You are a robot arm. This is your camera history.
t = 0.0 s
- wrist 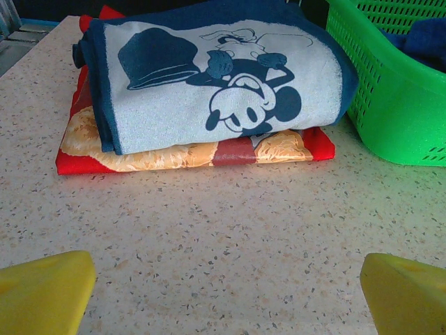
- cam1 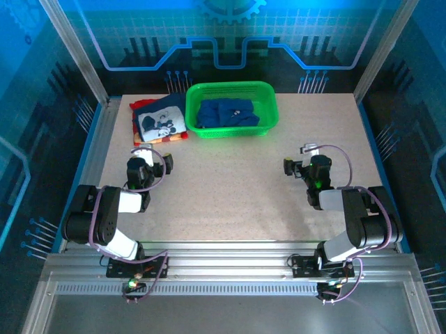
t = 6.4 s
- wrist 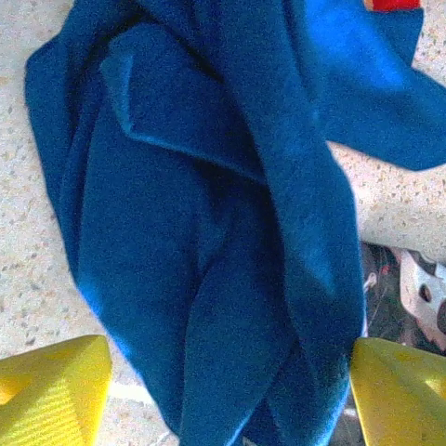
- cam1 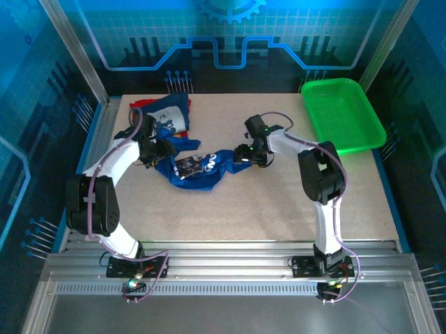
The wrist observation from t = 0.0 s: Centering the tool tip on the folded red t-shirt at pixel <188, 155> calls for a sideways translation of 1.2in left.
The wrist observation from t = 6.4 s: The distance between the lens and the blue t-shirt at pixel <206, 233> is 4.7in.
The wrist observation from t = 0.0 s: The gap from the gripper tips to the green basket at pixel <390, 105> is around 7.5in.
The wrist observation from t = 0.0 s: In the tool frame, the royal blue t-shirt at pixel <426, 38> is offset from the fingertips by 8.2in right, 2.5in up and 9.8in forward.
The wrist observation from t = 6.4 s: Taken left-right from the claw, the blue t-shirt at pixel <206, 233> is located 0.3in left.
